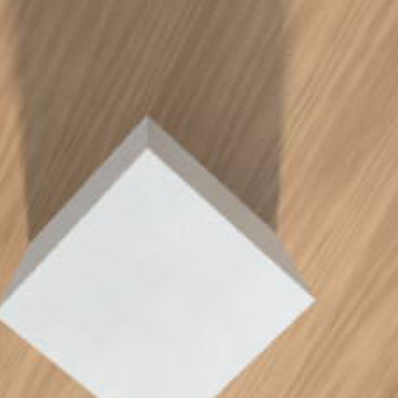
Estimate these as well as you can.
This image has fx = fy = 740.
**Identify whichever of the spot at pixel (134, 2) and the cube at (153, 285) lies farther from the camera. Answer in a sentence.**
Comparing how far the spot at pixel (134, 2) and the cube at (153, 285) are from the camera, the farther is the spot at pixel (134, 2).

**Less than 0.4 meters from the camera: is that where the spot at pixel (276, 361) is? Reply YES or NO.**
YES

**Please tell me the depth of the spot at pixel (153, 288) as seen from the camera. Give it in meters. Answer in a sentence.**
Judging by eye, the spot at pixel (153, 288) is 0.173 meters from the camera.

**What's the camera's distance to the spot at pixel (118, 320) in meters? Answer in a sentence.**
The spot at pixel (118, 320) has a depth from the camera of 0.174 meters.

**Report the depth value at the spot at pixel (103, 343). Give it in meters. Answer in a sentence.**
From where the picture was taken, the spot at pixel (103, 343) is about 0.175 meters away.

